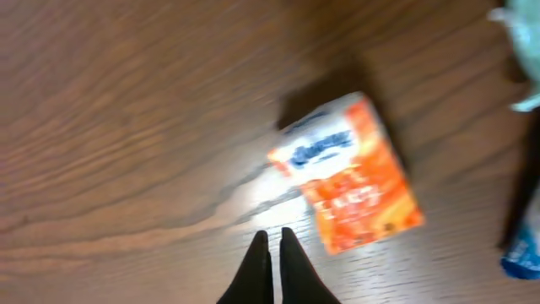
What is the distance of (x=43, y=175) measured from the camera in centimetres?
21.3

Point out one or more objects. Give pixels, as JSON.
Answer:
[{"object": "packet", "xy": [354, 172]}]

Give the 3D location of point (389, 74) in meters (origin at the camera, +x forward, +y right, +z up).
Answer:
(0.137, 0.061, 0.038)

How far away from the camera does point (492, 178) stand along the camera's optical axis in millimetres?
148

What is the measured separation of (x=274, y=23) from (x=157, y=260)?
20.3 centimetres

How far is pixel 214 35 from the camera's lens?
146 mm

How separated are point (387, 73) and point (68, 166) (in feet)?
0.742

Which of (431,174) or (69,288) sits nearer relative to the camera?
(431,174)

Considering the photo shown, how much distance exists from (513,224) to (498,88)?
0.082 meters

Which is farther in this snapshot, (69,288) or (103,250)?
(69,288)

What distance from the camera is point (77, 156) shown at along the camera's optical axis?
0.651 ft

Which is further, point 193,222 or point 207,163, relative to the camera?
point 193,222

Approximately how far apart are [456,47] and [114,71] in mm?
186

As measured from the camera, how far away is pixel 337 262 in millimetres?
191

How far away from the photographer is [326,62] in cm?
14.1

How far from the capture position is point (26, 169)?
0.701ft

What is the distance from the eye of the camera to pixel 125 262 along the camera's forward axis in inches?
9.26

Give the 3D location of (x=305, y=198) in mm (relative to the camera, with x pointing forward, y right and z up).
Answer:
(175, 25, -30)
